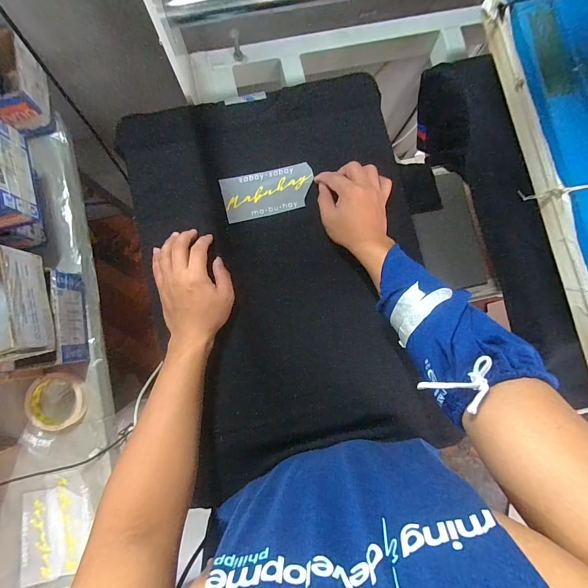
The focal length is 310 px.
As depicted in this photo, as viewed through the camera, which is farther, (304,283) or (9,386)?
(9,386)

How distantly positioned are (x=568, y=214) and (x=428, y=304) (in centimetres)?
20.9

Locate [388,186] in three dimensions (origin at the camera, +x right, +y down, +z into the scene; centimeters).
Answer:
(13.7, -15.7, 45.1)

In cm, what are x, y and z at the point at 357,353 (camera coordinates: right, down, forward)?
(9.5, 8.9, 46.2)

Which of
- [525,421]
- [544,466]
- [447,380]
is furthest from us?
[447,380]

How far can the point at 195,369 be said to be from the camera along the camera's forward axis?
384 millimetres

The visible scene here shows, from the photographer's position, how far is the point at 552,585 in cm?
15.0

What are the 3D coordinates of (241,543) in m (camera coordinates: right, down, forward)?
(-0.039, 0.187, 0.232)

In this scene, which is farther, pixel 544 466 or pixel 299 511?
pixel 299 511

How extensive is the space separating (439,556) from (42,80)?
35.11 inches

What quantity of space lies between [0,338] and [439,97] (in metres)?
0.823

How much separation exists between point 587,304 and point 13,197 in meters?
0.790

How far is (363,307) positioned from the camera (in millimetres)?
465

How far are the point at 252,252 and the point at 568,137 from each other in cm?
42.0

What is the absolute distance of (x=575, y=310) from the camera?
39.1cm

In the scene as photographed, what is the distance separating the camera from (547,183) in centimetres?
38.7

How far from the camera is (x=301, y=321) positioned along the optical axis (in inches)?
18.63

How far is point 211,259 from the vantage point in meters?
0.447

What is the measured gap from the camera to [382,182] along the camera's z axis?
45.1 cm

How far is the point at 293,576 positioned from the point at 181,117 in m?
0.579

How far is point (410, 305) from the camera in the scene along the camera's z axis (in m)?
0.352

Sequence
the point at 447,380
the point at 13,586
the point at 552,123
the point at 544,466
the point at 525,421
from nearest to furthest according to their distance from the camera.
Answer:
the point at 544,466 < the point at 525,421 < the point at 447,380 < the point at 552,123 < the point at 13,586

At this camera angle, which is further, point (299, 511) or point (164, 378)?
point (164, 378)
